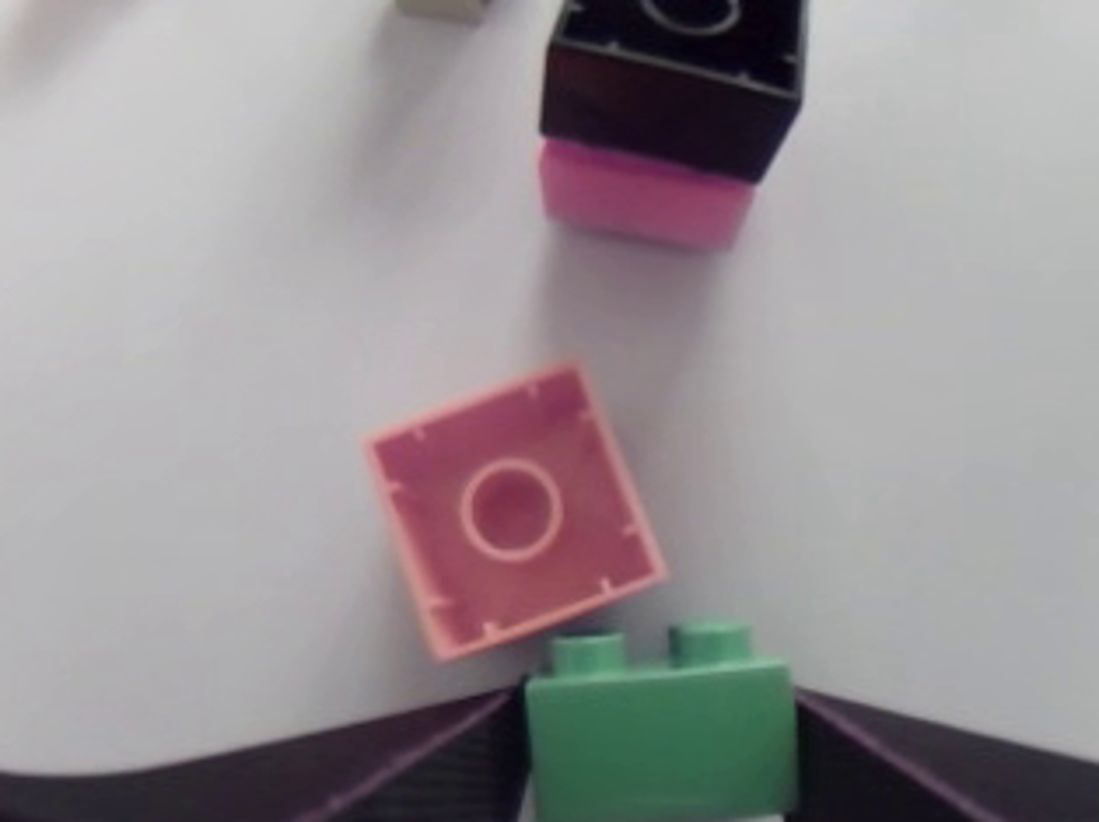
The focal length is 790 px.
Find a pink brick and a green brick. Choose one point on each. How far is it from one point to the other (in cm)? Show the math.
Pink brick: pixel (516, 512), depth ≈ 10.5 cm
Green brick: pixel (663, 743), depth ≈ 8.9 cm
Difference in the image plane ≈ 3.3 cm
Depth difference = 10.5 − 8.9 = 1.6 cm
Total distance = √(difference in the image plane² + depth difference²) = √(3.3² + 1.6²) = 3.7 cm
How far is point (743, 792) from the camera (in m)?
0.09
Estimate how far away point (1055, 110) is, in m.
0.14
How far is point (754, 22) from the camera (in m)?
0.09
